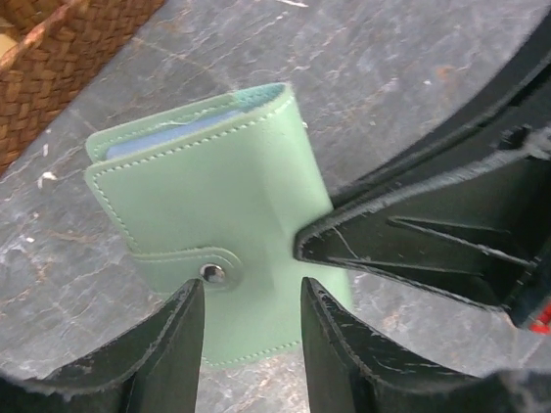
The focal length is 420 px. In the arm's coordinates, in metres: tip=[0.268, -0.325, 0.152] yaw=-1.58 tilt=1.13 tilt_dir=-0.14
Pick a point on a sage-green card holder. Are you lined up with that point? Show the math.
Sage-green card holder: at (206, 181)
Spot straight below the gripper: (242, 293)
Offset right in the picture ≈ -0.019 m
Offset up in the picture ≈ 0.033 m
Picture right, in the arm's axes = (cos(yaw), sin(yaw)) = (cos(-1.58), sin(-1.58)) = (-0.009, -1.000)
Picture up, in the arm's axes = (-sin(yaw), cos(yaw)) = (1.000, -0.009)
Move = offset right · picture right + offset up · picture up = -0.019 · (-0.009, -1.000) + 0.033 · (1.000, -0.009) = (0.033, 0.019) m
Target = tip + move = (0.268, -0.325) + (0.033, 0.019) = (0.301, -0.306) m
Distance to move = √(0.033² + 0.019²) = 0.038 m
Lined up (within 0.02 m)? 0.038 ≥ 0.02, so no
